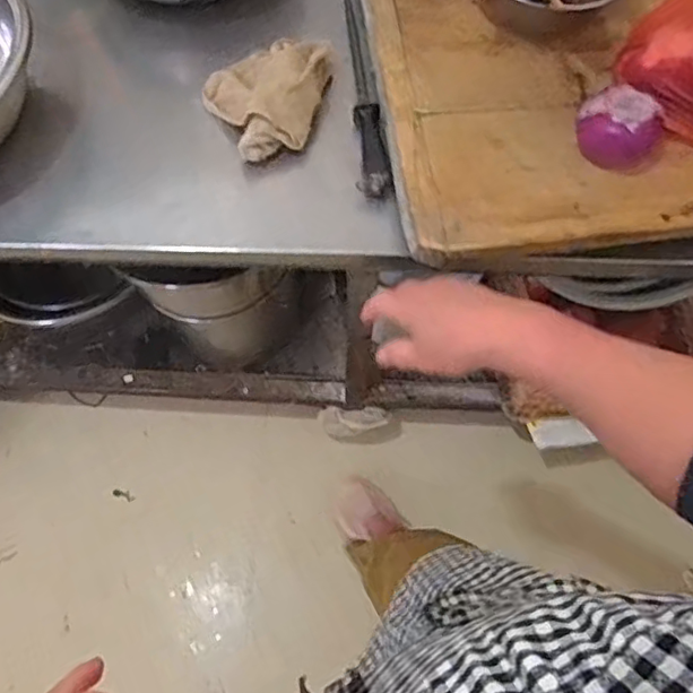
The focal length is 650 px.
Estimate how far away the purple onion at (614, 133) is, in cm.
71.1
